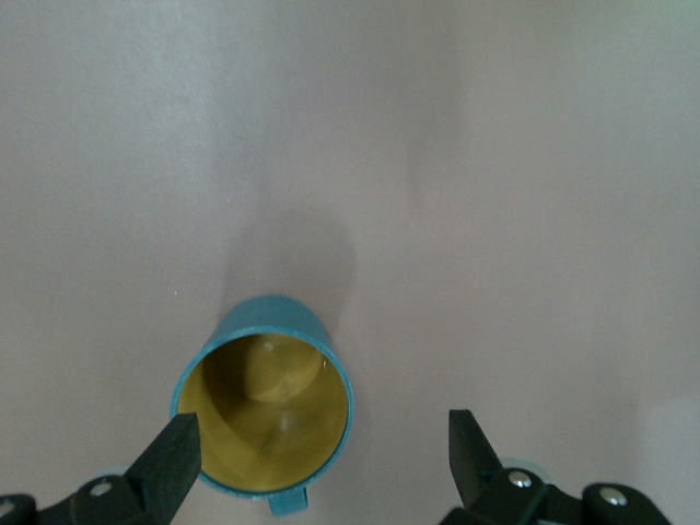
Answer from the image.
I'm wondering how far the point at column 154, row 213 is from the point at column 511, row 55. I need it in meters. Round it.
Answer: 0.25 meters
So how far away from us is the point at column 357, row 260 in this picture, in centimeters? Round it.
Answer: 28 centimeters
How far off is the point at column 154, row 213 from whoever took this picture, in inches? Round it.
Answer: 10 inches
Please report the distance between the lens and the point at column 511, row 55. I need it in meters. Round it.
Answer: 0.28 meters
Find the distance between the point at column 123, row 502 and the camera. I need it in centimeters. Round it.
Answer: 10 centimeters
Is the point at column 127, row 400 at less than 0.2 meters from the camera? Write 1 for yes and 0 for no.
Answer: 0
